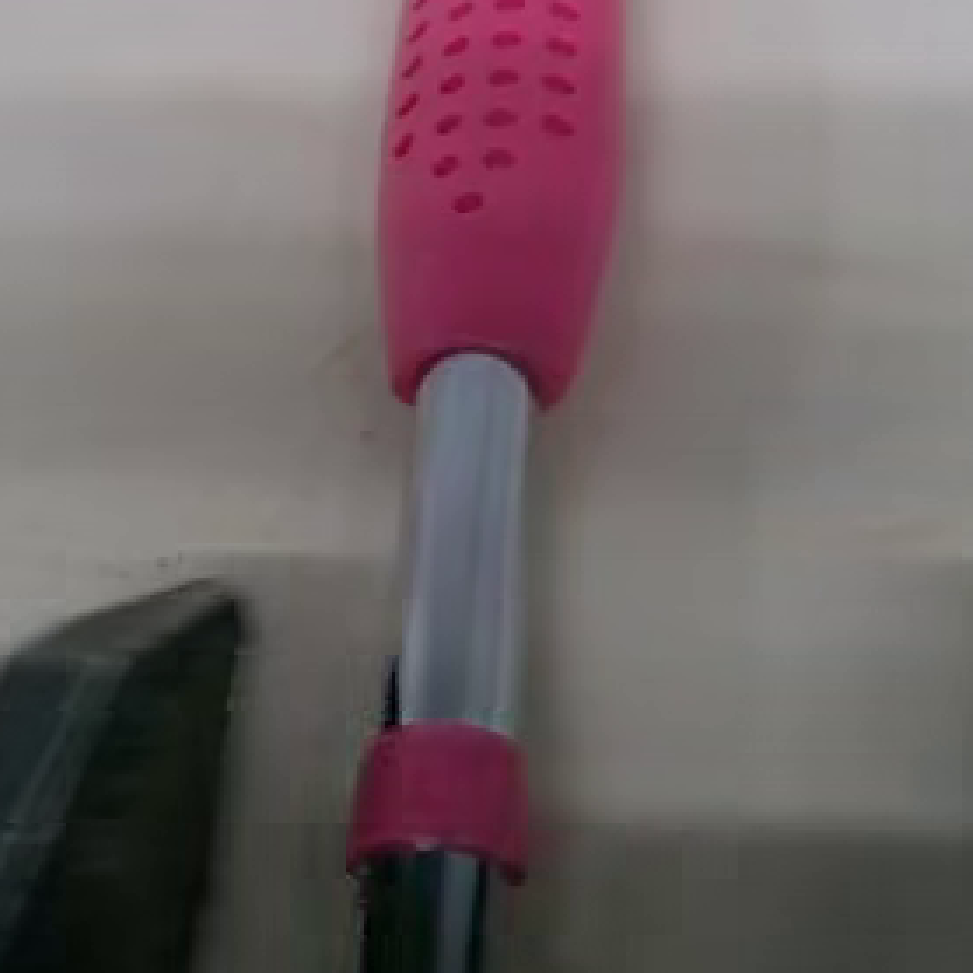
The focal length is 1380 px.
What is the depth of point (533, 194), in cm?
11.2
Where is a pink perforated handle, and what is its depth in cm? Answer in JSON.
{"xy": [502, 141], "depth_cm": 11.4}
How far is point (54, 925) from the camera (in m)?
0.065
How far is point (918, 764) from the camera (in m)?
0.103
